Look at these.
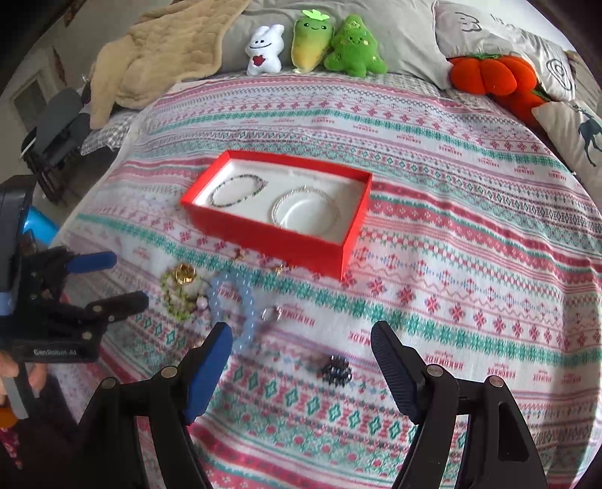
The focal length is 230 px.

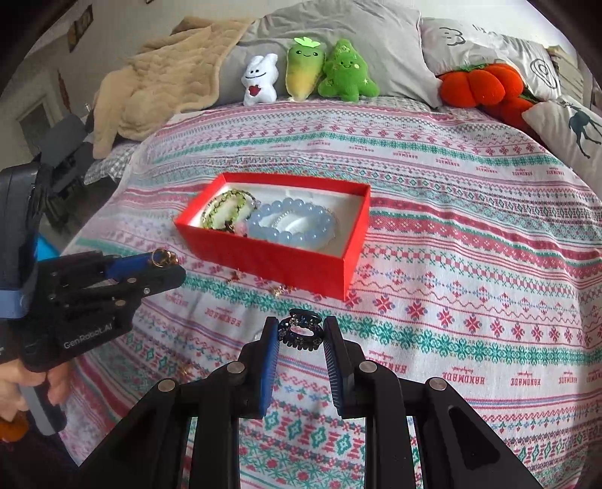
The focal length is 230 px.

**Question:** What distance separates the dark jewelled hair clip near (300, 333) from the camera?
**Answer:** 12.3 centimeters.

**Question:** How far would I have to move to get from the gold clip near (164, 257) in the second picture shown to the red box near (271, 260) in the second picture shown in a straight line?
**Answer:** 9.4 centimeters.

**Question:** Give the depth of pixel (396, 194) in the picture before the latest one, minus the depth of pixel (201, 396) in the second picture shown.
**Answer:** 18.1 centimeters.

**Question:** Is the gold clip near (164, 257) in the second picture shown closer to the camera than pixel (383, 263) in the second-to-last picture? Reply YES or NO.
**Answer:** YES.

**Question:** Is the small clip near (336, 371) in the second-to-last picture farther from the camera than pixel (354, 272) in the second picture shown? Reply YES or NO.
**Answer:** NO.

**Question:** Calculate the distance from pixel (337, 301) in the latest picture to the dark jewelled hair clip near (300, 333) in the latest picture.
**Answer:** 7.9 centimeters.

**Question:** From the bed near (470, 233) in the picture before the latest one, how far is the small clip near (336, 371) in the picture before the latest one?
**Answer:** 20.9 centimeters.

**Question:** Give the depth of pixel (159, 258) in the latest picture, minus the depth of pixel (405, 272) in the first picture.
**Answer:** -3.0 centimeters.

